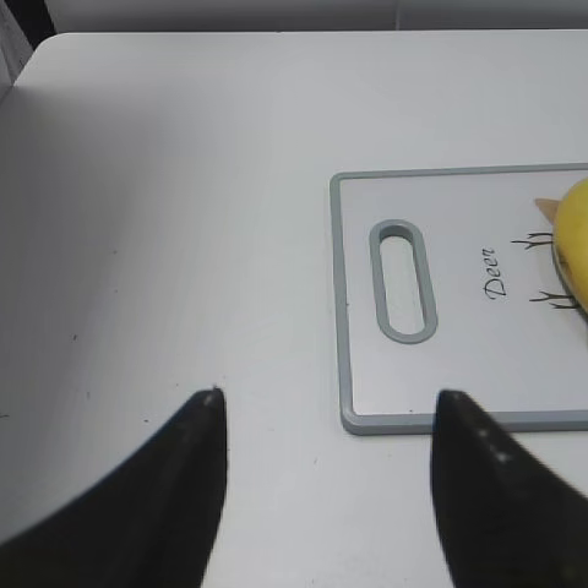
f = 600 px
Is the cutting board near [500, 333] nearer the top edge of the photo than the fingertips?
Yes
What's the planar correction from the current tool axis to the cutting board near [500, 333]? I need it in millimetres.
Right: 115 millimetres, down: 100 millimetres
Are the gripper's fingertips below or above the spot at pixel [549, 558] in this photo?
Above
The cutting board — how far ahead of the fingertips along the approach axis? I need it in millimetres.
252 millimetres
